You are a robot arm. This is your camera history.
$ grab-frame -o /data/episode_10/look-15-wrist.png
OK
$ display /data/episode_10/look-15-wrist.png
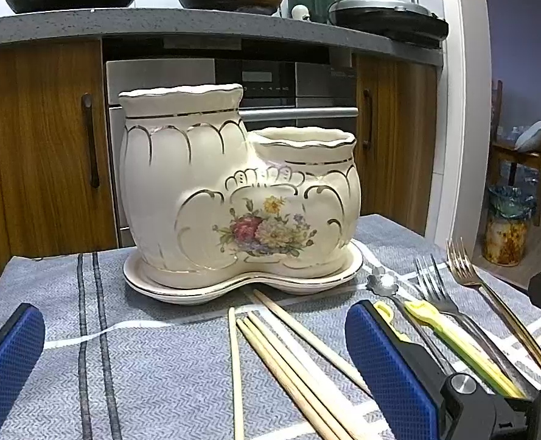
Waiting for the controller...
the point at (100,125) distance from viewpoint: 53 centimetres
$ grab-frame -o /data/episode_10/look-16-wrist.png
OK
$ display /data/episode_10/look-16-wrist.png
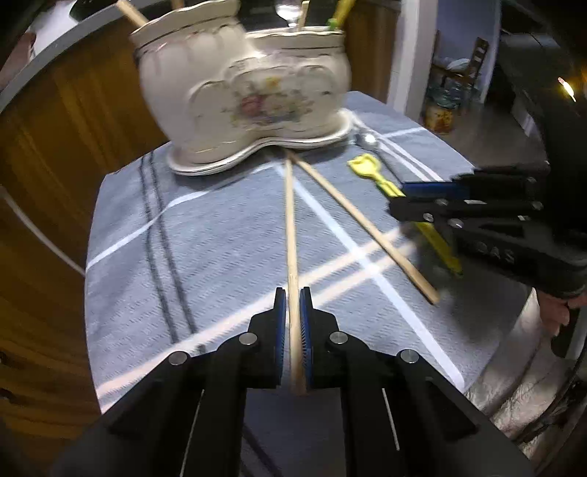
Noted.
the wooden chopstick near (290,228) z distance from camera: 16 centimetres
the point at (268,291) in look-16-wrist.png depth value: 14 centimetres
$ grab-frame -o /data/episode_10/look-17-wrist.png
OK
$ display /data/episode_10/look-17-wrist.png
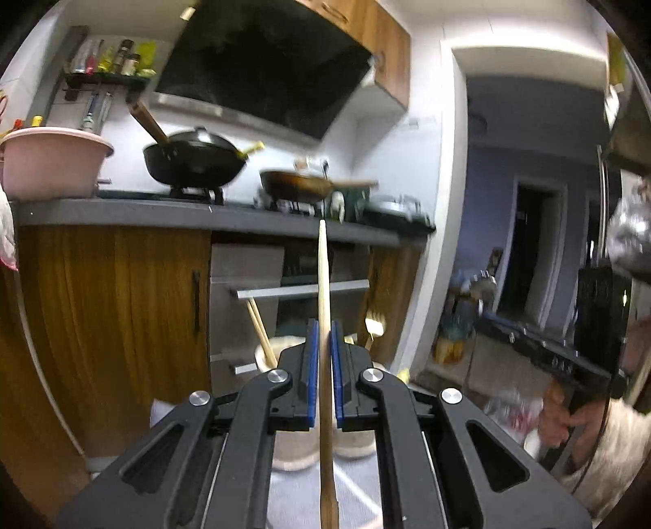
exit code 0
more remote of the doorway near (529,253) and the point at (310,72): the doorway near (529,253)
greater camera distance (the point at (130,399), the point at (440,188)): the point at (440,188)
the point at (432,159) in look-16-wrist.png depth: 20 centimetres
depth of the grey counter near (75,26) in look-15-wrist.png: 44 centimetres
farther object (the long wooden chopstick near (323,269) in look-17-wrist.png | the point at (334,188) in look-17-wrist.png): the point at (334,188) in look-17-wrist.png
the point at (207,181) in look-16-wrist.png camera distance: 19 centimetres
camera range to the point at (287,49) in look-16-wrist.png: 12 centimetres
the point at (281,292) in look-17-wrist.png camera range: 62 centimetres
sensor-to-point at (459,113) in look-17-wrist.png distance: 106 centimetres
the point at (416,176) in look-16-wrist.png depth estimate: 19 centimetres
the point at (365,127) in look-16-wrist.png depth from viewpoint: 24 centimetres
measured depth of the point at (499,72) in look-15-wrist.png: 272 centimetres
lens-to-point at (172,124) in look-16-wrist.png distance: 14 centimetres
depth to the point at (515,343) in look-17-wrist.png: 16 centimetres
